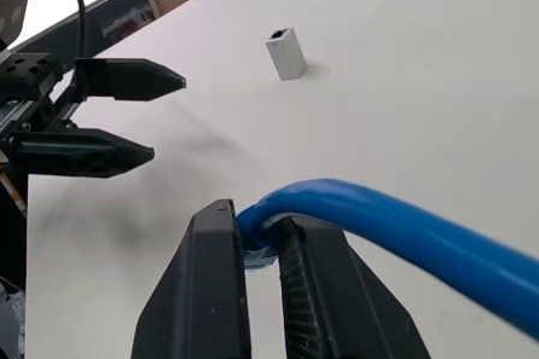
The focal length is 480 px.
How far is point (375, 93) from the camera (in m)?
0.302
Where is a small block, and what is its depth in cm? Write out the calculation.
Location: (284, 51)
Edges: (272, 60), (301, 48)
Apparent span = √((301 - 272)² + (60 - 48)²) = 31 px
Physical span ≈ 2.4 cm
Depth = focal length × physical span / apparent span = 480 × 2.4 / 31 = 37.2 cm
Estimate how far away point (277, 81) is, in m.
0.372
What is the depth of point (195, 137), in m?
0.360
